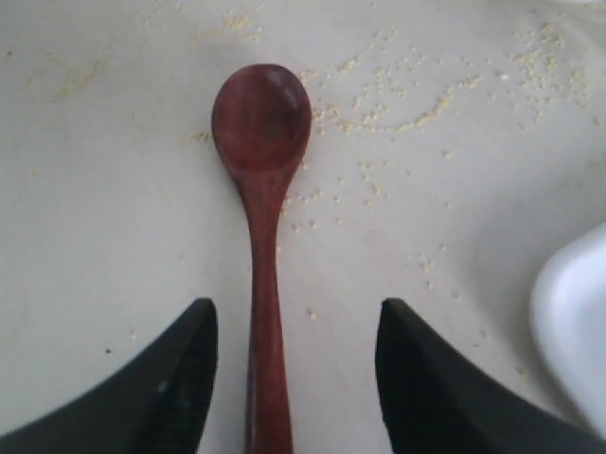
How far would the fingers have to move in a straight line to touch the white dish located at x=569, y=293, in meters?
About 0.103 m.
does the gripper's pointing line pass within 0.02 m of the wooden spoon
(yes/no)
No.
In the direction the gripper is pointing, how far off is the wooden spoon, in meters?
About 0.095 m.
